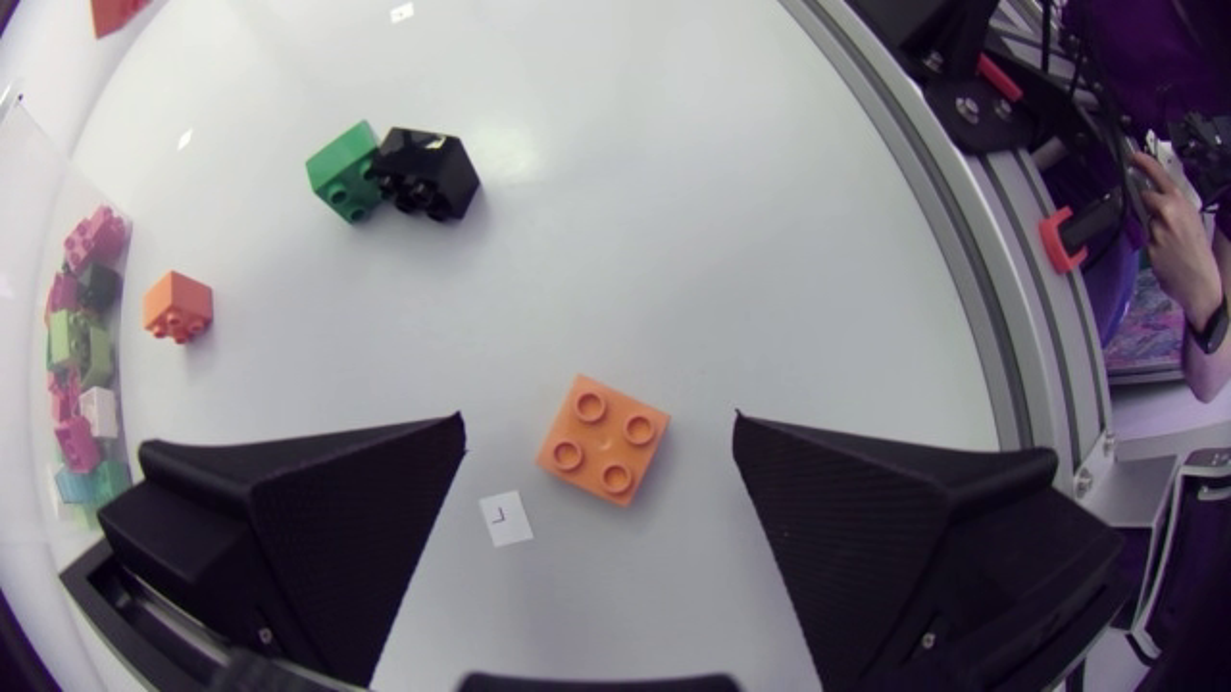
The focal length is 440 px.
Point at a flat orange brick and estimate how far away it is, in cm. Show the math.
Location: (604, 443)
Edges: (556, 417), (649, 464)
Span in pixels = √((649 − 556)² + (464 − 417)²) = 104 px
Actual span ≈ 3.1 cm
Distance from the camera = focal length × actual span / span in pixels = 440 × 3.1 / 104 = 13.1 cm
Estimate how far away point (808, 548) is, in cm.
6.8
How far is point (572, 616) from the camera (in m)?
0.129
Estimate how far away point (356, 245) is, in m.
0.165
